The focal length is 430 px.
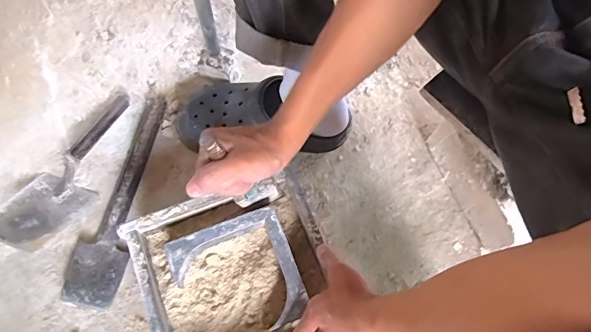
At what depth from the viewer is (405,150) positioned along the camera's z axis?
27.62 inches

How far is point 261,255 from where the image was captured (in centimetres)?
56.1

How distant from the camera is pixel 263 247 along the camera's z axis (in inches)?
22.40

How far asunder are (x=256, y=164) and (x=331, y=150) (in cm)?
31.5

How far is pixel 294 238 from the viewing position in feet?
1.896

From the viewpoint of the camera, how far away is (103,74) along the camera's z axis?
0.746 metres

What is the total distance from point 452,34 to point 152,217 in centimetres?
40.7

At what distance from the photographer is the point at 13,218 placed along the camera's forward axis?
60.8 centimetres

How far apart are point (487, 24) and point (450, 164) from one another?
0.902 feet

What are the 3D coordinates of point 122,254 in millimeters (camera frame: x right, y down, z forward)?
(-260, 134, 635)

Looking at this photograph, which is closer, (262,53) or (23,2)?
(262,53)

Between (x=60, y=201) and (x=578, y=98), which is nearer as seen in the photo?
(x=578, y=98)

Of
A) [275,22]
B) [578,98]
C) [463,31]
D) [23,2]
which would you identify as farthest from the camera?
[23,2]

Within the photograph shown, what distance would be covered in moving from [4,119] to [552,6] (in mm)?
790

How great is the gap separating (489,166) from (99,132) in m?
0.574

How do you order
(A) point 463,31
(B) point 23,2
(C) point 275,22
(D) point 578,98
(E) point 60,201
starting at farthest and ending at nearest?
(B) point 23,2 > (E) point 60,201 > (C) point 275,22 > (A) point 463,31 > (D) point 578,98

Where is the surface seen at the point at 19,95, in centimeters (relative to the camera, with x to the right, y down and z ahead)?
(-47.9, -12.3, 73.3)

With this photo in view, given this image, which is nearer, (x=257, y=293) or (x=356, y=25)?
(x=356, y=25)

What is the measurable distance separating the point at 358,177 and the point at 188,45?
1.267ft

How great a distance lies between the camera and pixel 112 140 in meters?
0.707

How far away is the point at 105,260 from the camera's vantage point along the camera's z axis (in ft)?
2.063

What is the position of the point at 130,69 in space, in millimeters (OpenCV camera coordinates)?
(-290, -170, 748)

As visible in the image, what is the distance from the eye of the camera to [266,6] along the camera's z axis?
51.7cm
